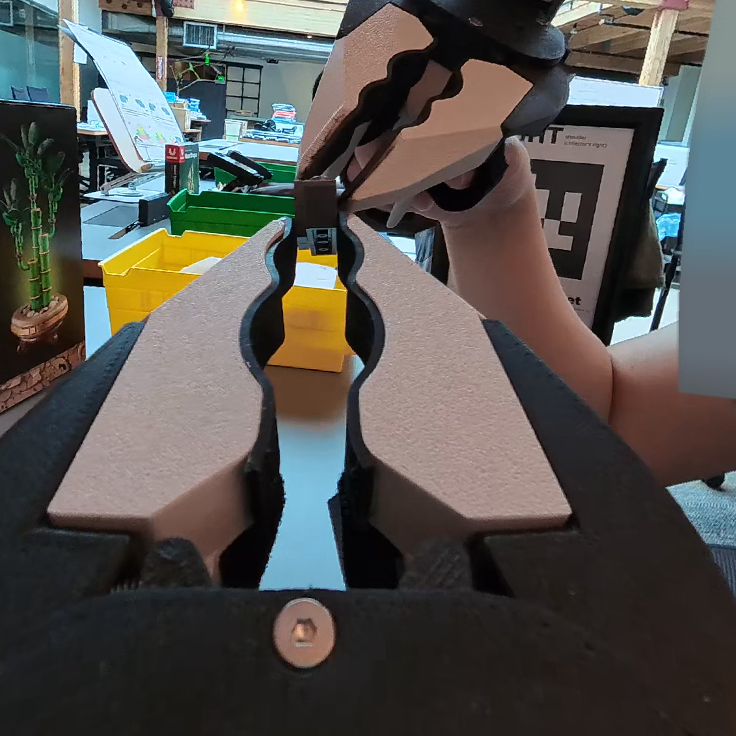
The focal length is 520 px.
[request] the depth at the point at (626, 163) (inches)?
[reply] 24.6 inches
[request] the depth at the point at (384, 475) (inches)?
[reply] 2.9 inches
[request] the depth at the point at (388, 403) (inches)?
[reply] 3.2 inches
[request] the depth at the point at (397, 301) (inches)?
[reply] 3.9 inches
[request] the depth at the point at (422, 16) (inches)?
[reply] 7.6 inches
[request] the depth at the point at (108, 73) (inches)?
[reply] 48.3 inches
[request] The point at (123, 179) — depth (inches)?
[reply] 50.9 inches
